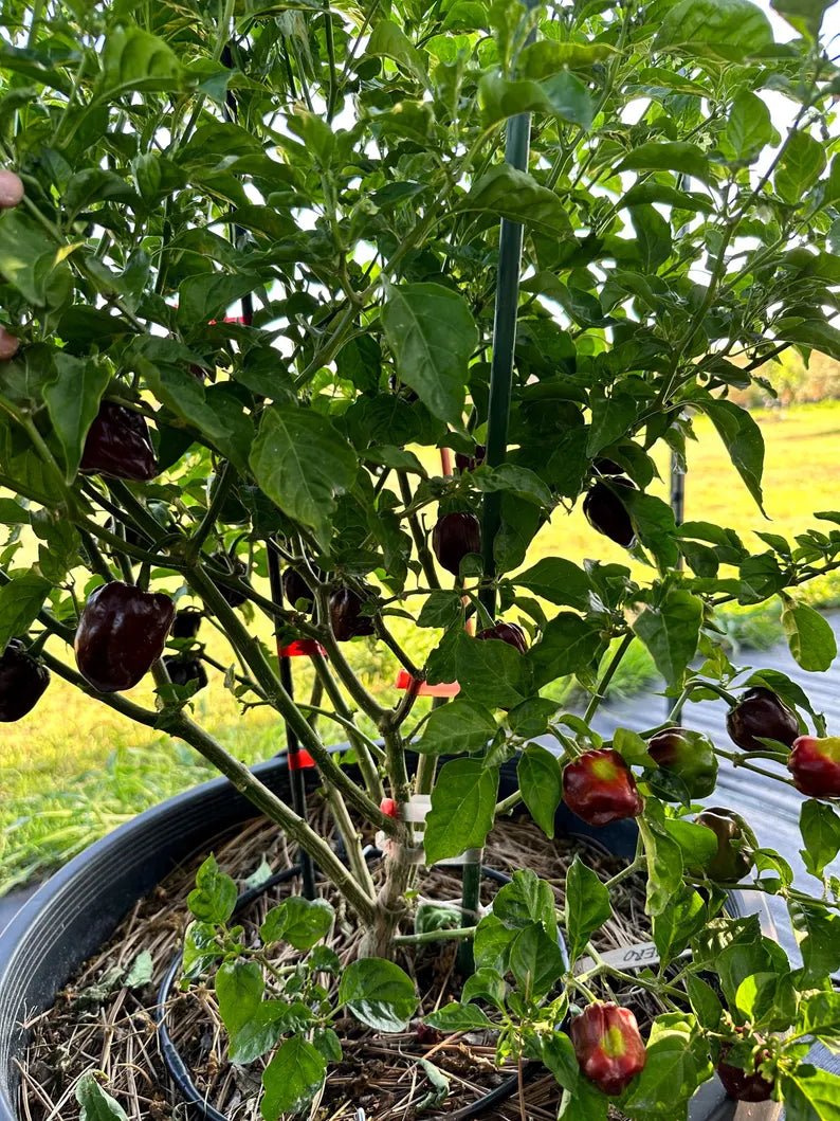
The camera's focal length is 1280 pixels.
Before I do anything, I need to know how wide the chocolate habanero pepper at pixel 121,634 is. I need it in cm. 3.8
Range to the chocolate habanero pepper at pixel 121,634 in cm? 54.3
